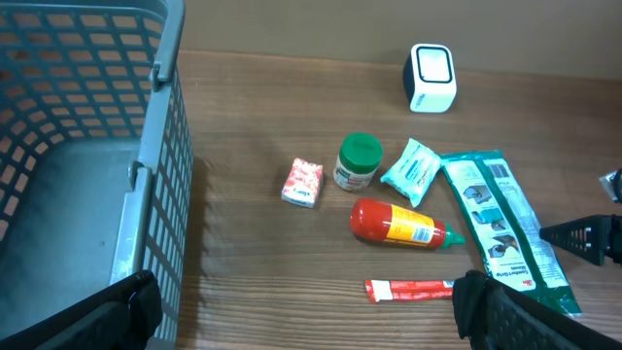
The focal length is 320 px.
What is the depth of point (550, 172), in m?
0.62
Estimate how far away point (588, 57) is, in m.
0.75
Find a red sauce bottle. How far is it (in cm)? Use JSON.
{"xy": [383, 223], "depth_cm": 45.7}
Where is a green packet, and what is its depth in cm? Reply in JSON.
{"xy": [521, 263], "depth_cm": 48.1}
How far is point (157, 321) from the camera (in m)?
0.10
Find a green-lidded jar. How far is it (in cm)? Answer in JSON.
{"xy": [360, 158], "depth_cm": 48.3}
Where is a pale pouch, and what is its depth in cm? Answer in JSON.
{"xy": [411, 174], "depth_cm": 54.3}
